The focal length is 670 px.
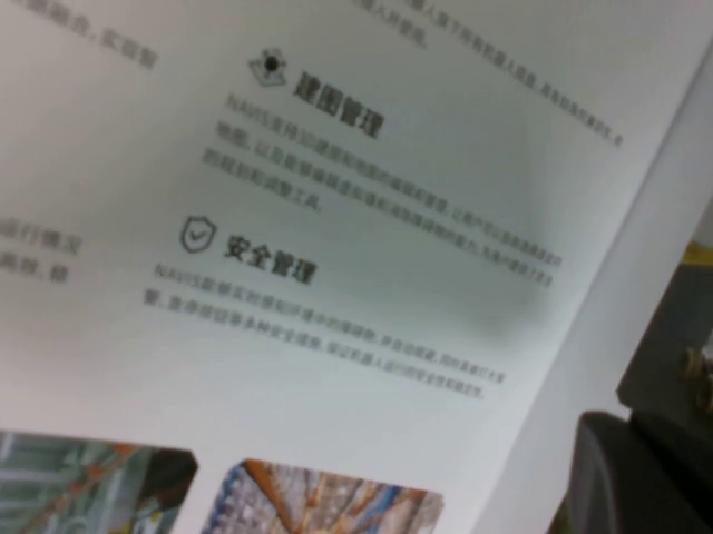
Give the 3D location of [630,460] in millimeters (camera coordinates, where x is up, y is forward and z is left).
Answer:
(-25, 96, -39)

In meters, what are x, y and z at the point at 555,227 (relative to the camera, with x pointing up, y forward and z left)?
(0.012, 0.150, -0.044)

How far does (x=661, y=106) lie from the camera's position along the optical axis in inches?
5.95

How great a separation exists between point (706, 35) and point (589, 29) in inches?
1.10

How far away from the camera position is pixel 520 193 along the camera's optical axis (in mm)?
146

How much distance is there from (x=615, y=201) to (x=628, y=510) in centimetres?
8.7

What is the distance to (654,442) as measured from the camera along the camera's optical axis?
102 mm

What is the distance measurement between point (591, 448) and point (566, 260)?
0.186ft

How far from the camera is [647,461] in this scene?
0.315 ft

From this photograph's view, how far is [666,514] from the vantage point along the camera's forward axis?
0.083m

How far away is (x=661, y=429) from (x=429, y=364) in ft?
0.168

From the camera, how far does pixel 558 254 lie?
0.152 m

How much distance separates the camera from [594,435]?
0.347ft

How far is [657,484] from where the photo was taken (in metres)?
0.089

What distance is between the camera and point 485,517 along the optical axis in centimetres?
15.8

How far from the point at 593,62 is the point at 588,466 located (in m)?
0.087

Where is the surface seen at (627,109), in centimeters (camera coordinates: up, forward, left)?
(3.8, 15.0, -6.0)
